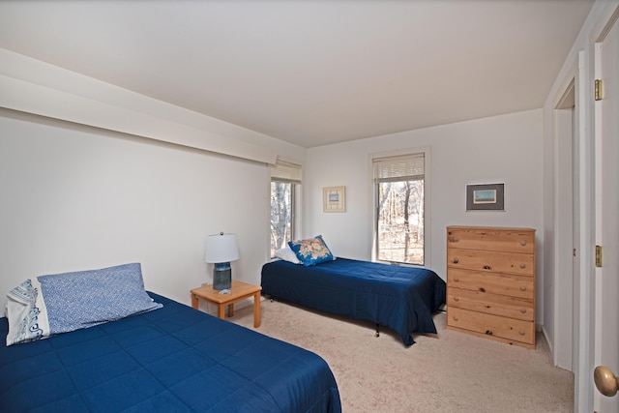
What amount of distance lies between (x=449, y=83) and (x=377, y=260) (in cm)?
264

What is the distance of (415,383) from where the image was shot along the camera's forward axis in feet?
6.74

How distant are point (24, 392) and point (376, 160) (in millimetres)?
4041

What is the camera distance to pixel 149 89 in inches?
97.7

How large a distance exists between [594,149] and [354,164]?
3.20 meters

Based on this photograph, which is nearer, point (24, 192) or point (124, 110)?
point (24, 192)

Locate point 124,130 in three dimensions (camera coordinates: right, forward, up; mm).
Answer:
(-1661, 2412, 685)

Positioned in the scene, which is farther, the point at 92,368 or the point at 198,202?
the point at 198,202

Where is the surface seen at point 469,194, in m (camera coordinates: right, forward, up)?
(2.01, 3.37, 0.15)

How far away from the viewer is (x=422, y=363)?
233 centimetres

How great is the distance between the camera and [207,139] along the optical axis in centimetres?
311

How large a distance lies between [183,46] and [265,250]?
281cm

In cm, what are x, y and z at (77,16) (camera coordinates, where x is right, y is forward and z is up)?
(-132, 153, 108)

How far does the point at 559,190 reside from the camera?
2326 millimetres

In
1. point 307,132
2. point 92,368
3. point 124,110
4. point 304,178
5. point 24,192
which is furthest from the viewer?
point 304,178

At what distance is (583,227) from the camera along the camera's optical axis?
143 cm

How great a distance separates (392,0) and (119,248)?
2.82 meters

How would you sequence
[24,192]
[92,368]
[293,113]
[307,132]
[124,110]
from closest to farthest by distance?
[92,368]
[24,192]
[124,110]
[293,113]
[307,132]

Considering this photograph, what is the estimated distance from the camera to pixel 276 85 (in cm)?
239

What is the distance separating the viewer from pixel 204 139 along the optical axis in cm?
308

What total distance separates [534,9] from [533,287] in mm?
2350

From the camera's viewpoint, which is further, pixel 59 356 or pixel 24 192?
pixel 24 192

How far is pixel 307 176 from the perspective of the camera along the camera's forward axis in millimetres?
4852
